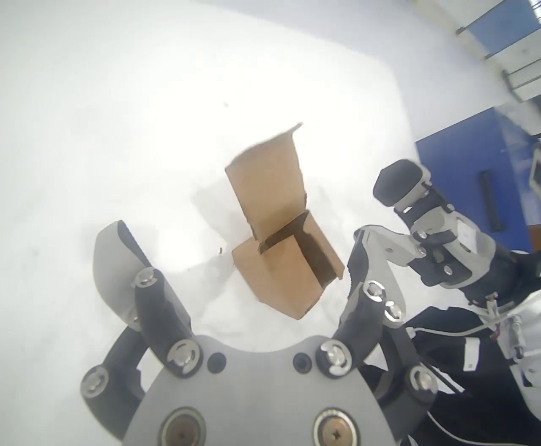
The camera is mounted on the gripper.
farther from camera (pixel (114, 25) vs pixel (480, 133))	pixel (480, 133)
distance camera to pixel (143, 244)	220 mm
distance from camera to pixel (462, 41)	2813 mm
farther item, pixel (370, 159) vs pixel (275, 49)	pixel (370, 159)
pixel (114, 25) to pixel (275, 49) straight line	248 mm
